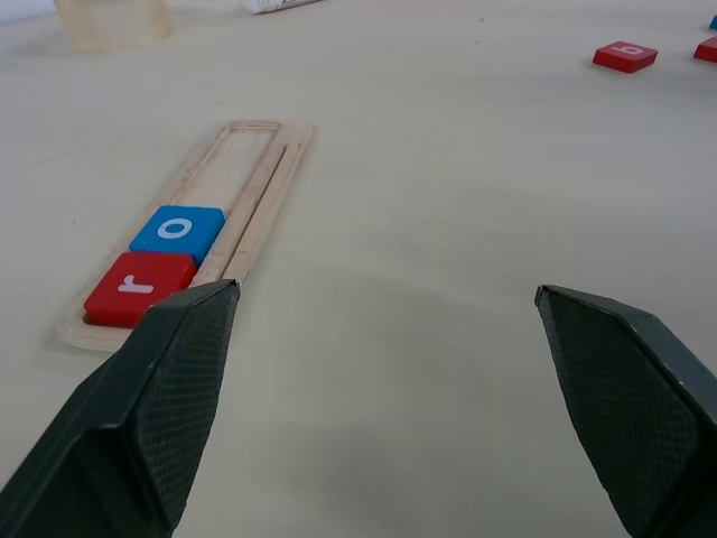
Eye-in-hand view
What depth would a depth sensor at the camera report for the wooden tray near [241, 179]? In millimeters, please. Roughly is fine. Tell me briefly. Close to 226 mm.
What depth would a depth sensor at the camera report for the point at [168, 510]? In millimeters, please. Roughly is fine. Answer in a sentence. That's 66 mm.
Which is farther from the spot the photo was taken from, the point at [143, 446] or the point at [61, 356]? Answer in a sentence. That's the point at [61, 356].
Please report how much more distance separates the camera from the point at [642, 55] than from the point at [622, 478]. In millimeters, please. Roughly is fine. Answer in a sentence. That's about 240 mm.
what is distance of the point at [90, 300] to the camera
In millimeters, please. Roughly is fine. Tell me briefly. Roughly 150 mm from the viewpoint.
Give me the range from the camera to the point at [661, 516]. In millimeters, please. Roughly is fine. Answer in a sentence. The depth is 63 mm.
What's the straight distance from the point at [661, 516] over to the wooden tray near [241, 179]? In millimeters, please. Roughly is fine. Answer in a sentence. It comes to 210 mm.
